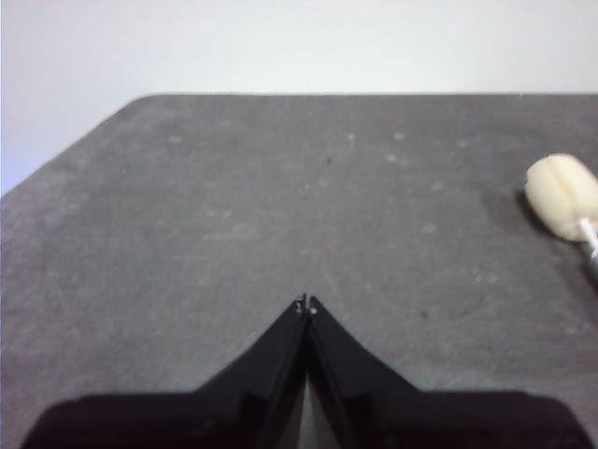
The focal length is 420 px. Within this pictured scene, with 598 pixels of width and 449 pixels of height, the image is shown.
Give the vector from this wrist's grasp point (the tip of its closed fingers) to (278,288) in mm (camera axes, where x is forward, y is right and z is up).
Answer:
(181, -20, -20)

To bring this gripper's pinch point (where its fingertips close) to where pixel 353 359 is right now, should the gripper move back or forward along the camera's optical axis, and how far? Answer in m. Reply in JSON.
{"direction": "back", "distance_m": 0.042}

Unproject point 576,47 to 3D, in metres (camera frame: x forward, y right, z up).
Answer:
(0.667, 0.425, 0.280)

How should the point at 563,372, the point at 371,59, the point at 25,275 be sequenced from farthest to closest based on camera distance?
the point at 371,59 > the point at 25,275 > the point at 563,372

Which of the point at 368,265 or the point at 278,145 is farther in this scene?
the point at 278,145

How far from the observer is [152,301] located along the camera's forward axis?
1.000ft

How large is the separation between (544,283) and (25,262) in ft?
1.323

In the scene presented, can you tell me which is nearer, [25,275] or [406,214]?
[25,275]

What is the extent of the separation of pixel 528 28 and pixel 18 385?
76.3cm

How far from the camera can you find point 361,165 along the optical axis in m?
0.490

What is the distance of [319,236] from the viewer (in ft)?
1.213

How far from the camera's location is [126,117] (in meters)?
0.642

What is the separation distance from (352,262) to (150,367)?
16.4cm

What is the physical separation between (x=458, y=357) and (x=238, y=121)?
0.469 metres

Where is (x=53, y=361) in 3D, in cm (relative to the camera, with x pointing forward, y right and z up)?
(26.2, -15.5, -8.4)

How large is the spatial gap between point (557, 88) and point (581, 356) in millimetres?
590

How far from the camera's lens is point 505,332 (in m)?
0.277

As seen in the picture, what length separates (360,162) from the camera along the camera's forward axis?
19.56 inches

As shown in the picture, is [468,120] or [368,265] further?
[468,120]

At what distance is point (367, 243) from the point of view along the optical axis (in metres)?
0.361

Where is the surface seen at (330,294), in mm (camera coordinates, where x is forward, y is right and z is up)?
(309, 18, -50)

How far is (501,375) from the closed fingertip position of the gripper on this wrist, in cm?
17.5

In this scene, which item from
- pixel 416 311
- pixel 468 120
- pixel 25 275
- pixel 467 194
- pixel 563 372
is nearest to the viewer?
pixel 563 372

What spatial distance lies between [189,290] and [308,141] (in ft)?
0.970

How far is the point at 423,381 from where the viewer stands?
9.74 inches

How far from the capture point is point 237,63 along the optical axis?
2.295 ft

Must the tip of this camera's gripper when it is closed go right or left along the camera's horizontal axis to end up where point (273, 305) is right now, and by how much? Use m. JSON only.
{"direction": "left", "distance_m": 0.023}
